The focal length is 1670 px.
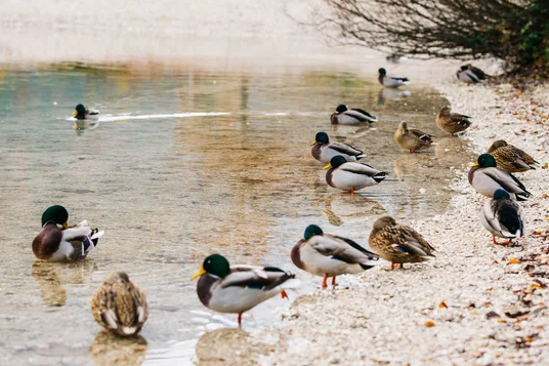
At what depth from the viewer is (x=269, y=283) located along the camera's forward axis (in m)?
11.6

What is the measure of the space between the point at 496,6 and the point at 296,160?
71.9 ft

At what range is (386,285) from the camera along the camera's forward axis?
515 inches

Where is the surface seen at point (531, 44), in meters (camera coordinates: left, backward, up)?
(-7.00, -45.65, 3.77)

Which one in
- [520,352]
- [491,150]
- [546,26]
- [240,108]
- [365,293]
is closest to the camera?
[520,352]

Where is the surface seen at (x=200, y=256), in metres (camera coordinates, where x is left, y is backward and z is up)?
(0.64, -14.45, -0.64)

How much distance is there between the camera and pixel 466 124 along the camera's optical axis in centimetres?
2826

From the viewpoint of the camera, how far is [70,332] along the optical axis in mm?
11182

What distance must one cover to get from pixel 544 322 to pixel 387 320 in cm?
129

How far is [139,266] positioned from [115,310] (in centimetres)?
289

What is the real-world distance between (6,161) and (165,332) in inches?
456

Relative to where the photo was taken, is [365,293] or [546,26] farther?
[546,26]

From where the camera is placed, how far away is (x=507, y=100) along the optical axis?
3787cm

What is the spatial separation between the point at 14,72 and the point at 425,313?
35814 mm

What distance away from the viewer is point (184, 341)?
1106 cm

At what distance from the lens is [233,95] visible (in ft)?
127

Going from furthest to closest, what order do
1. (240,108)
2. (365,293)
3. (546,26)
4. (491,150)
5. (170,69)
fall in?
(170,69) → (546,26) → (240,108) → (491,150) → (365,293)

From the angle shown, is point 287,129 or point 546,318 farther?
point 287,129

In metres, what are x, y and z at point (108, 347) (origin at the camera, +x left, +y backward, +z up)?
(1.08, -10.84, -1.06)

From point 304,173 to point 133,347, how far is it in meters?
11.4

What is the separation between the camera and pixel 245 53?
70.5 metres

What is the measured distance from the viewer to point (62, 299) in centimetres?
1242

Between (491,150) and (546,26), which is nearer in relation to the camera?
(491,150)
